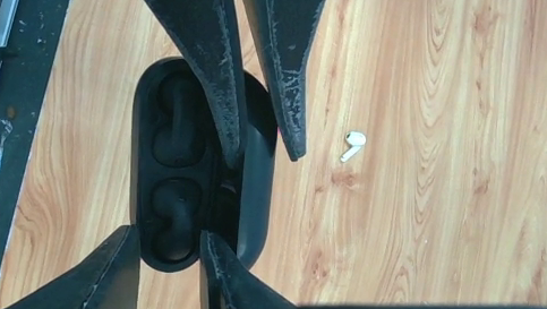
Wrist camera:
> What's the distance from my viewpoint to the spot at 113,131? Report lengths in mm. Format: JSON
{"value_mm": 374}
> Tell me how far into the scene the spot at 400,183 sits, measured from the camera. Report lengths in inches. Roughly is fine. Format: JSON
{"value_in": 20}
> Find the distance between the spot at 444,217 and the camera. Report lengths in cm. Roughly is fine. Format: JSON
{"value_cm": 54}
